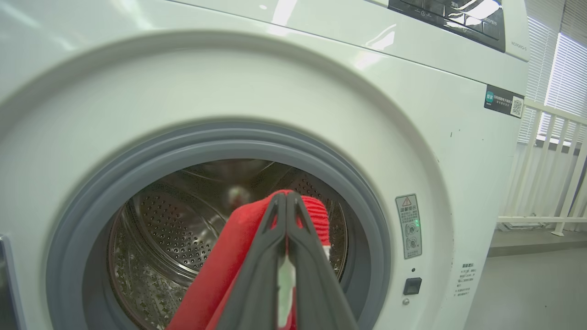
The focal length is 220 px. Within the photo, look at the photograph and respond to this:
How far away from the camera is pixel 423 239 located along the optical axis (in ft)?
0.785

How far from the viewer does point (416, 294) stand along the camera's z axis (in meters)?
0.258

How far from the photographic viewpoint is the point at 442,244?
24.0 centimetres

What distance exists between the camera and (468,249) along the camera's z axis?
24.1 centimetres
